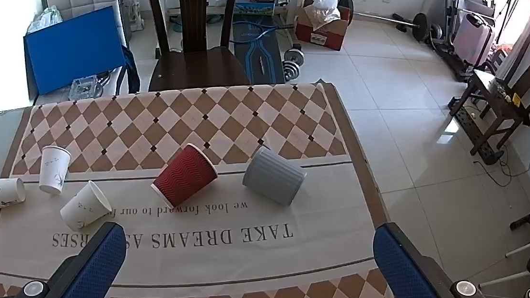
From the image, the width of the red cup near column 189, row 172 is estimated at 7.6 centimetres.
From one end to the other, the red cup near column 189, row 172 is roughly 11.0 centimetres.
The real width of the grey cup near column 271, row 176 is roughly 10.3 centimetres.
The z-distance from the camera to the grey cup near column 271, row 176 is 54.1 centimetres.
